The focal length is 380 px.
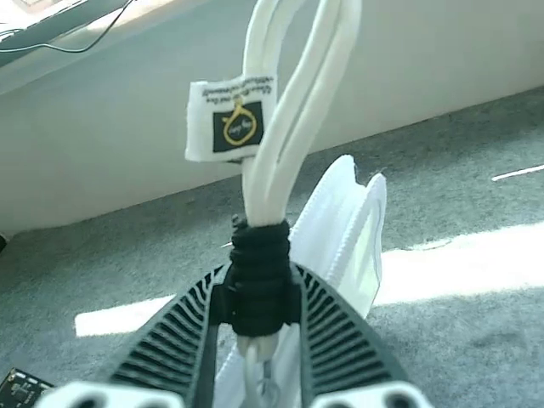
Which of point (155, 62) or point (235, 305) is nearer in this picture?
point (235, 305)

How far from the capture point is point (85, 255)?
73.0cm

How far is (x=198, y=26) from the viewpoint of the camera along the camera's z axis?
25.06 inches

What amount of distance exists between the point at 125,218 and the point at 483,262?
0.65 meters

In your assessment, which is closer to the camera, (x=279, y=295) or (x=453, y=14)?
(x=279, y=295)

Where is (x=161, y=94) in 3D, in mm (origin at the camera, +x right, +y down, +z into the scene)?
(-221, -201, 705)

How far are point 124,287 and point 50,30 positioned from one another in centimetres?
44.2

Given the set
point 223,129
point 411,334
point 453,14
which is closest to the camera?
point 223,129

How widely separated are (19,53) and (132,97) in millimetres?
187

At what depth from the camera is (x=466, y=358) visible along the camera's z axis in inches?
12.85

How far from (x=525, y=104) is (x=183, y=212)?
604mm

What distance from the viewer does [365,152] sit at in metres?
0.64

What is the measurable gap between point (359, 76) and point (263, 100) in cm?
57.2

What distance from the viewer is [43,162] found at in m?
0.81

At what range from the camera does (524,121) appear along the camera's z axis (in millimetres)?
571

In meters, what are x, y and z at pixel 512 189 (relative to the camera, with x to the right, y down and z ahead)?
(0.280, -0.017, 0.468)

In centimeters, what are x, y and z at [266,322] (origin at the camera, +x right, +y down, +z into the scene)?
(-0.5, 3.6, 11.6)

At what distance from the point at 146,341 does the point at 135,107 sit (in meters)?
0.71

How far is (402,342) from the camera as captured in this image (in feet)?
1.17

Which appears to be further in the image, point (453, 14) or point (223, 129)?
point (453, 14)

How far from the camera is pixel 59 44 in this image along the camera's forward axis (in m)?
0.65

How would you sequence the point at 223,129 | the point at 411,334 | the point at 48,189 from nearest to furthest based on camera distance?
the point at 223,129 → the point at 411,334 → the point at 48,189

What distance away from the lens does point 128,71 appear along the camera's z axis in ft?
2.24
